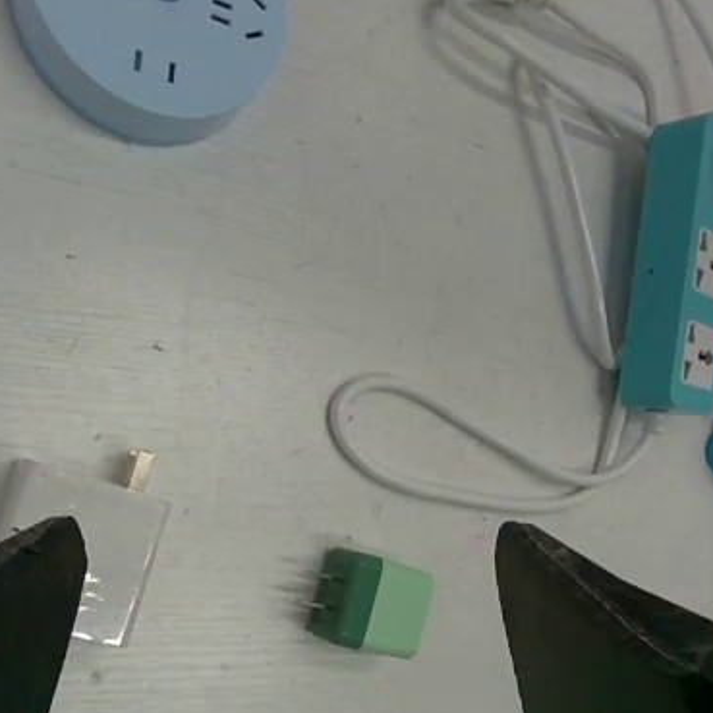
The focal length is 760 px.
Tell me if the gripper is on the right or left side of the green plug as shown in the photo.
left
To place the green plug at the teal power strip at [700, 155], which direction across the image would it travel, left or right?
right
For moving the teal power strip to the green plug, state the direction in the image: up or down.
down
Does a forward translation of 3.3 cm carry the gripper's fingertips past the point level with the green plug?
no
